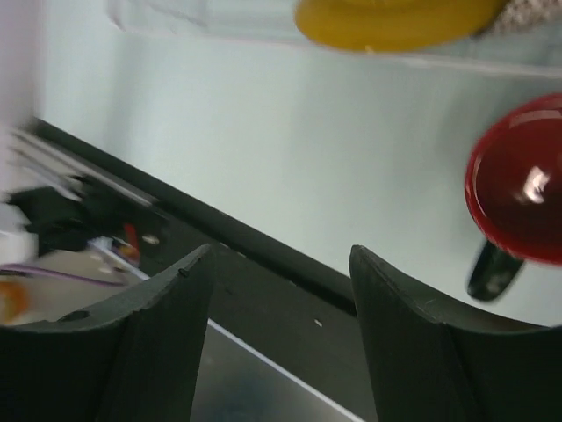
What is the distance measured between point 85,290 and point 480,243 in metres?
0.68

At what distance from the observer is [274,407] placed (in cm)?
47.9

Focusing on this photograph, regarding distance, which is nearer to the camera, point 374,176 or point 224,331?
point 374,176

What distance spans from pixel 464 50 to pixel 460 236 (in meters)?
0.17

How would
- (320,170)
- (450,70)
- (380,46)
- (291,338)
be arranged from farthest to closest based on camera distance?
(291,338) → (320,170) → (450,70) → (380,46)

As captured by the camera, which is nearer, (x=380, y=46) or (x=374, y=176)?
(x=380, y=46)

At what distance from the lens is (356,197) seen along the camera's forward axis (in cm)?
37.0

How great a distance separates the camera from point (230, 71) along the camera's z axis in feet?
1.38

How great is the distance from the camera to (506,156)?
24.5 centimetres

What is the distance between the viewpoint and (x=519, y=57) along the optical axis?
0.28 meters

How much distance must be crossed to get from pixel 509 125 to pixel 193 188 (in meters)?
0.38

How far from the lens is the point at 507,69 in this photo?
0.28m

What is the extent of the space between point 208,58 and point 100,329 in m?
0.43

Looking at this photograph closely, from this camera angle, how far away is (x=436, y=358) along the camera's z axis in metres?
0.07

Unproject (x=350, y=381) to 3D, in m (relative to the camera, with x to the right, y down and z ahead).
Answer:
(0.079, 0.201, 0.409)

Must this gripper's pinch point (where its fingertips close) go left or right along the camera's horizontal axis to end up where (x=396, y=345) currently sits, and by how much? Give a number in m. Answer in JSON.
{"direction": "right", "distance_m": 0.031}

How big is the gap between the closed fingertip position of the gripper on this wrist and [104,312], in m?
0.08

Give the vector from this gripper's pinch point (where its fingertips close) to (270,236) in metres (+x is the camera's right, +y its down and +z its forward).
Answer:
(-0.018, 0.012, 0.288)

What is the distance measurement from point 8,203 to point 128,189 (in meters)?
0.15

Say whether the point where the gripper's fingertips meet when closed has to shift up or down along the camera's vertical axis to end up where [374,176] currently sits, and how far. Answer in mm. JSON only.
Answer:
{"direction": "up", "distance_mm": 55}

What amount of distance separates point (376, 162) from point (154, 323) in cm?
30.8

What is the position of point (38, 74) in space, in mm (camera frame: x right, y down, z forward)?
(-455, -256, 626)

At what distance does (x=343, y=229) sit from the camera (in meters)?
0.39

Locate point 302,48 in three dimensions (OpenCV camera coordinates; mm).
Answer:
(19, -177, 369)

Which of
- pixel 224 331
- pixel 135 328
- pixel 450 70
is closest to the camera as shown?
pixel 135 328

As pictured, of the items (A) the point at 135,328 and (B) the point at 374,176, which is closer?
(A) the point at 135,328

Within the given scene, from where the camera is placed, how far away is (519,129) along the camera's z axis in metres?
0.24
